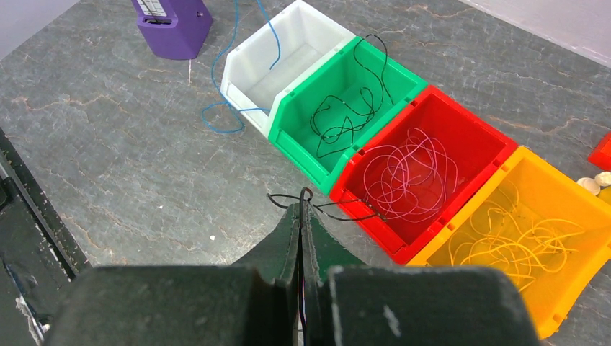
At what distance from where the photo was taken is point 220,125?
499mm

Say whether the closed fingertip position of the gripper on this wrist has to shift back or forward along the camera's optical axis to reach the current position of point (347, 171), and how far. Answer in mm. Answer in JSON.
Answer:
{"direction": "forward", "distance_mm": 211}

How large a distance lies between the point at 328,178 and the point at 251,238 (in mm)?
135

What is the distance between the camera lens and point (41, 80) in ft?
1.981

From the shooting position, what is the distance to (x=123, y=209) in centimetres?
46.8

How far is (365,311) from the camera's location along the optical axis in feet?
0.102

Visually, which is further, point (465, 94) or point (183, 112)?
point (183, 112)

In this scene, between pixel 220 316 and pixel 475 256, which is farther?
pixel 475 256

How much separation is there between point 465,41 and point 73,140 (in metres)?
0.673

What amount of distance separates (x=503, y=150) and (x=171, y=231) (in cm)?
43.2

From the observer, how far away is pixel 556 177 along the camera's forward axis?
31.5cm

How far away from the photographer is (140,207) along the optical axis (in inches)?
18.32

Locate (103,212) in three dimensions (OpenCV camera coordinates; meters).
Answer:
(-0.306, 0.059, 0.472)

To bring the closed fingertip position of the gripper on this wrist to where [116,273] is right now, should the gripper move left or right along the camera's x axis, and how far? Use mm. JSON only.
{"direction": "left", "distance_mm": 19}

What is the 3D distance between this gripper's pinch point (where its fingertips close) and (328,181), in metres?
0.240

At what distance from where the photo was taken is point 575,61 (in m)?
0.448

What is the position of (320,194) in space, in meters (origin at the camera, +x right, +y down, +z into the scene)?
(0.023, 0.029, 0.430)

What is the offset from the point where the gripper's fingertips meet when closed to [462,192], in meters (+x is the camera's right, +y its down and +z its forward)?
(0.166, 0.002, 0.174)

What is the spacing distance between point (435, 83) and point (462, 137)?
13.3 cm

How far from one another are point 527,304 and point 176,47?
616 millimetres

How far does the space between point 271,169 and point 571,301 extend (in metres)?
0.358

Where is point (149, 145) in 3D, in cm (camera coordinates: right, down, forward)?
(-25.1, -4.5, 50.4)

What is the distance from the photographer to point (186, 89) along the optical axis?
1.766ft

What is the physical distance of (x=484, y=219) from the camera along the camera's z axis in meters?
0.380

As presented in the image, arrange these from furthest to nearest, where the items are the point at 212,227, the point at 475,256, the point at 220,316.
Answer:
the point at 212,227
the point at 475,256
the point at 220,316

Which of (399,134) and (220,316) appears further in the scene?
(399,134)

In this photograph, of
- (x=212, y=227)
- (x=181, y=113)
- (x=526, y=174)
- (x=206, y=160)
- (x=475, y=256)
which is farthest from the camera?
(x=181, y=113)
